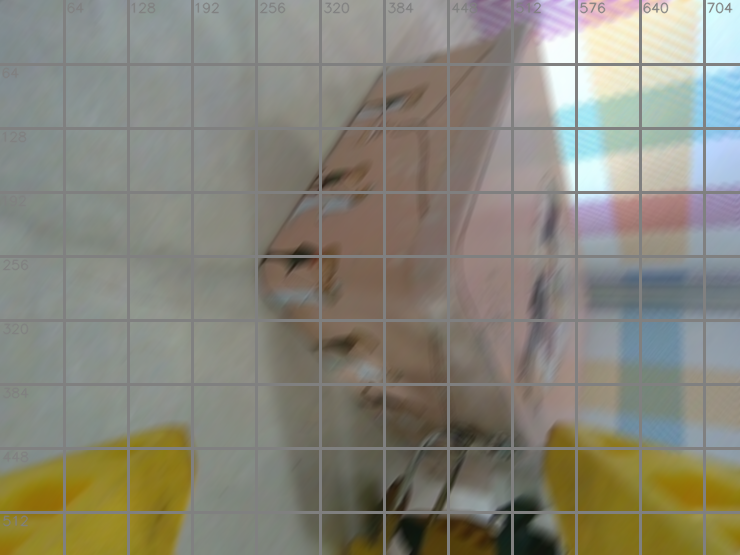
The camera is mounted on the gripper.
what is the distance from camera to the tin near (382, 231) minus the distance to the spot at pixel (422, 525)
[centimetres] -8.3 cm.
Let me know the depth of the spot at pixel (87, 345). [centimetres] 13.1 cm.
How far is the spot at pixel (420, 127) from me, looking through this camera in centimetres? 19.9 cm.
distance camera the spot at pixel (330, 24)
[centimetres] 22.8 cm.
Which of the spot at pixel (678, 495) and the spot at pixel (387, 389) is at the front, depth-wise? The spot at pixel (678, 495).
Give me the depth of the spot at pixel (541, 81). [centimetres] 23.9 cm.
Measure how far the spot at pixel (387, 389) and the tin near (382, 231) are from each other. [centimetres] 8.8 cm.
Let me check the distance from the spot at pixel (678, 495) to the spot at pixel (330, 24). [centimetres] 23.6 cm.
